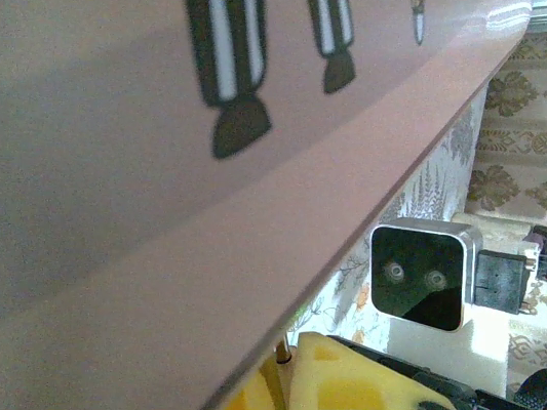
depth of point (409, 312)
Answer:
It's about 17.4 centimeters away.
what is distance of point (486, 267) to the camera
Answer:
Around 15.3 centimeters.
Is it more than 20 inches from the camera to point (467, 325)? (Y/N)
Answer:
N
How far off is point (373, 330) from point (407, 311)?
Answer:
Just about 15.2 centimeters.
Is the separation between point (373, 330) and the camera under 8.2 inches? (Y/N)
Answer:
N
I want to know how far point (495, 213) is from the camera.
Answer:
The depth is 57.2 centimeters.
